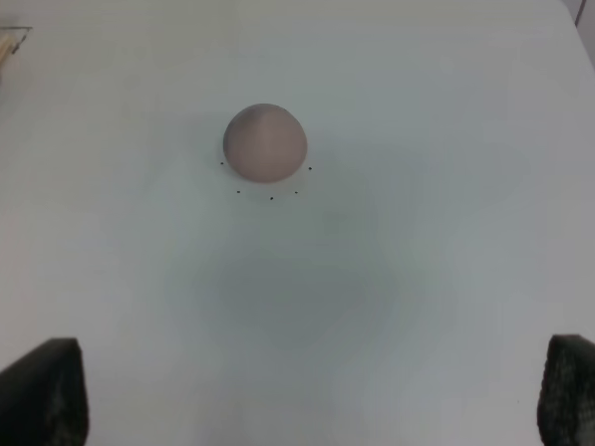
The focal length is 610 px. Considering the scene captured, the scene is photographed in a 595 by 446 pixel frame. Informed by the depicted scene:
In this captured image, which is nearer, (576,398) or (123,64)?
(576,398)

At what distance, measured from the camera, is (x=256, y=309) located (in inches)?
16.08

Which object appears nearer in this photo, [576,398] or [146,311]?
[576,398]

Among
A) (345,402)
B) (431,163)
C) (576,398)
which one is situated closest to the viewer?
(576,398)

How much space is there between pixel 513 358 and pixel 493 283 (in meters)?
0.058

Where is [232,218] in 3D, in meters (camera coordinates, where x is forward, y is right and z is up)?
(0.463, -0.049, 0.003)

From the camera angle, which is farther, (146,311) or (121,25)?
(121,25)

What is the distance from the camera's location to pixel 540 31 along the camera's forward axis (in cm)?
63.1

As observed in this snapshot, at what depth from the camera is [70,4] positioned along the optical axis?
26.25 inches

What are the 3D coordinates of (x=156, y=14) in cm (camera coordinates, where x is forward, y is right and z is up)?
(65.4, -15.0, 22.4)

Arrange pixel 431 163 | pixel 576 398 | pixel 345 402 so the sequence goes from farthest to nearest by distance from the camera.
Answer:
pixel 431 163 → pixel 345 402 → pixel 576 398

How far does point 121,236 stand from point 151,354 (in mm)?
106

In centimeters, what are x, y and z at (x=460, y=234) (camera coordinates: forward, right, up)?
(45.1, 12.1, -0.8)

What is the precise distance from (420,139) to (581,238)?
0.150 meters

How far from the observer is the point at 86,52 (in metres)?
0.608

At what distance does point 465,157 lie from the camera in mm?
507

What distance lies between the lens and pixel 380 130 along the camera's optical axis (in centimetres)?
52.9

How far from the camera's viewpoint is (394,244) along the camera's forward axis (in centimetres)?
44.5

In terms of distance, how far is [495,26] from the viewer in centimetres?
63.6

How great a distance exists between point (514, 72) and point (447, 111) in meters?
0.092

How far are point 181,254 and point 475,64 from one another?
347 mm

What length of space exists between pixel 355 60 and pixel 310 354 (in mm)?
328

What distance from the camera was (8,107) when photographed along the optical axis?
0.551 m
